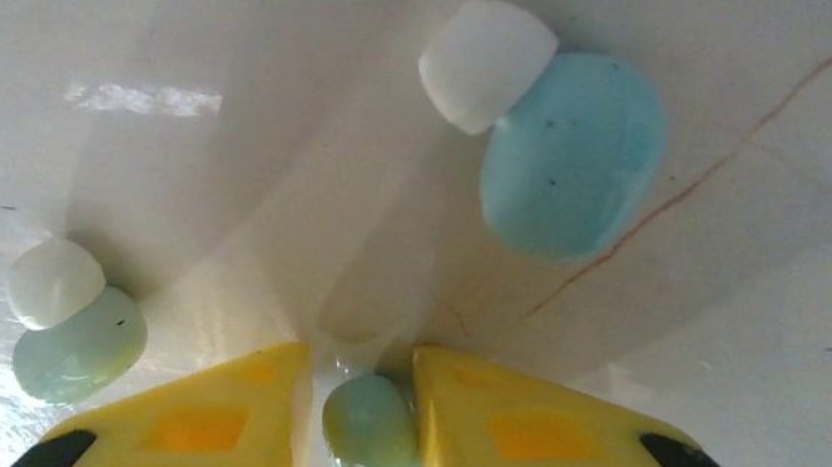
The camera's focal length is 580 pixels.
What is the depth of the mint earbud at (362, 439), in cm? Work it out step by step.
Real size ≈ 1.3 cm
Edges: (328, 449), (415, 426)
Apparent size = √((415 - 328)² + (449 - 426)²) = 90 px
Distance = focal length × real size / apparent size = 580 × 1.3 / 90 = 8.4 cm
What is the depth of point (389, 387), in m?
0.087
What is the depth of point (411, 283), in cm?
7.9
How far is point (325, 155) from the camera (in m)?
0.068
